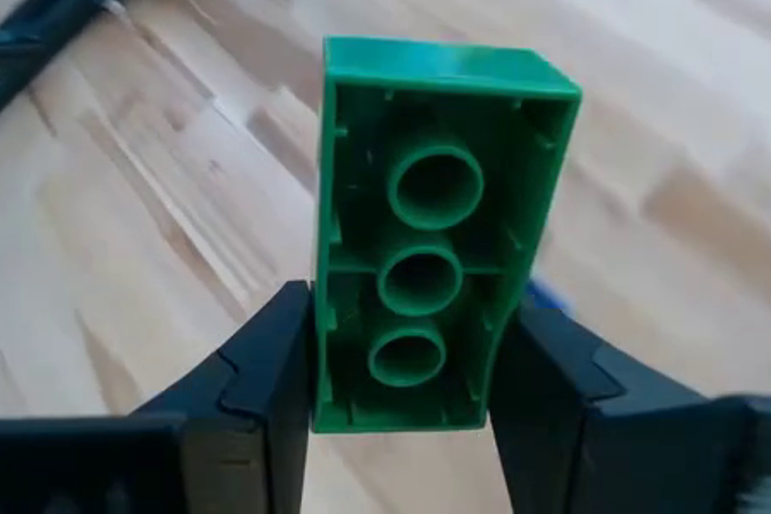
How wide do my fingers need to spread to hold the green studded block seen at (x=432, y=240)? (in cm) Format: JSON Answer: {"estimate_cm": 3.2}
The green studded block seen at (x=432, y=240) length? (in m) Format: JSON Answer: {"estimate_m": 0.065}
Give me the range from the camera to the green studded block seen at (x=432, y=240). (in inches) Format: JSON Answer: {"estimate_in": 3.3}
